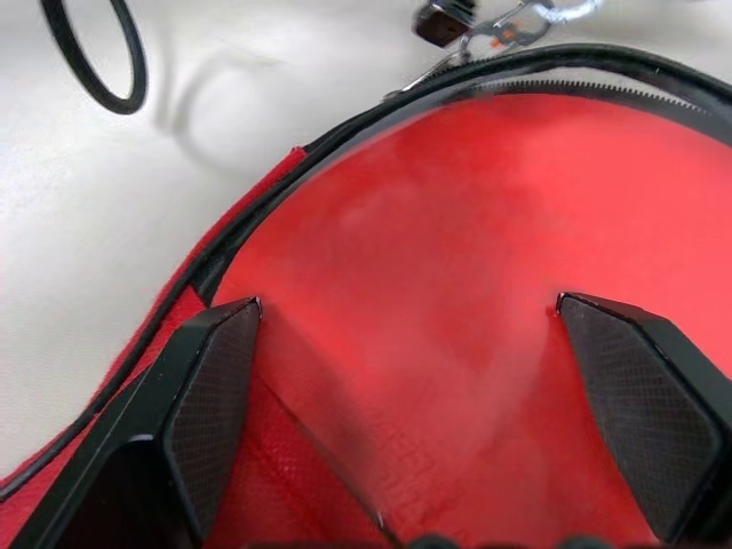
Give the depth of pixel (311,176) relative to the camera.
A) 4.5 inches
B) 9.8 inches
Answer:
A) 4.5 inches
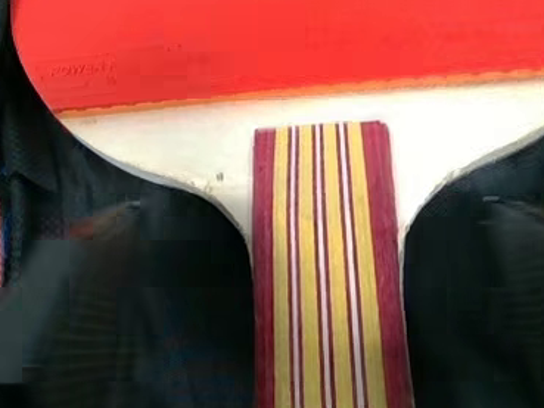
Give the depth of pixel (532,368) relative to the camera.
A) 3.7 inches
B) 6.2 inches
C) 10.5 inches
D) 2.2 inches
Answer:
A) 3.7 inches
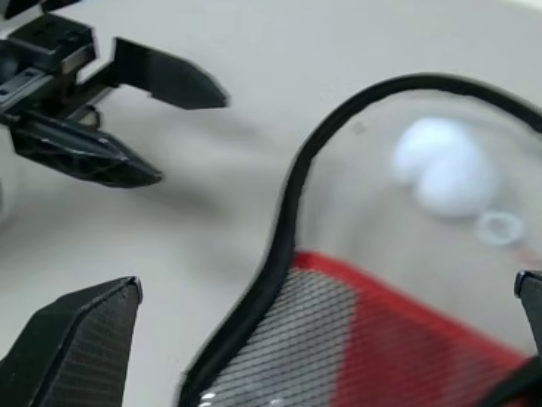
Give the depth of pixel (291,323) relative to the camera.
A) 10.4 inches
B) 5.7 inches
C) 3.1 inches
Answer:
A) 10.4 inches
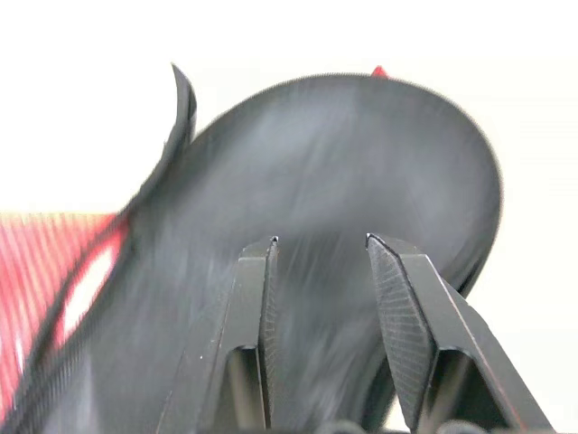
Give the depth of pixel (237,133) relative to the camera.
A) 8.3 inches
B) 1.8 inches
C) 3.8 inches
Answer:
A) 8.3 inches
